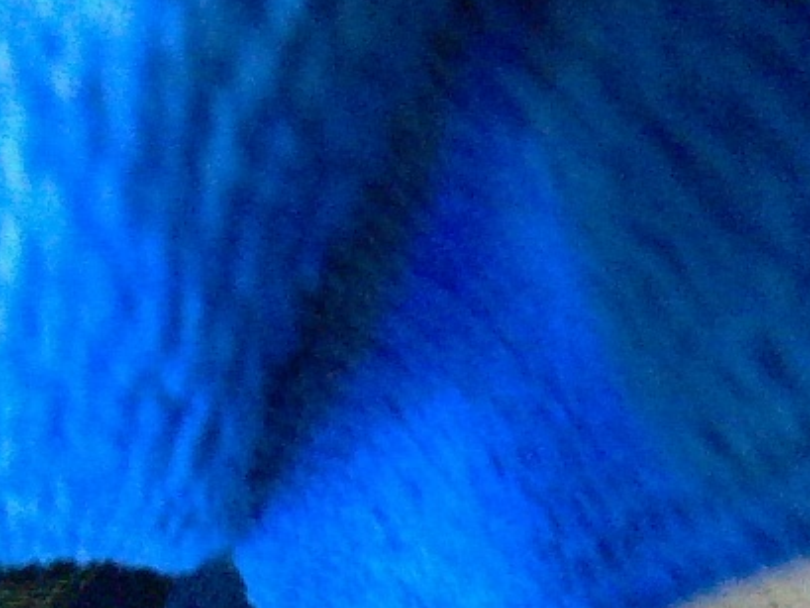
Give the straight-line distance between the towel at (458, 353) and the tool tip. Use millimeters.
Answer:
That's about 45 mm.
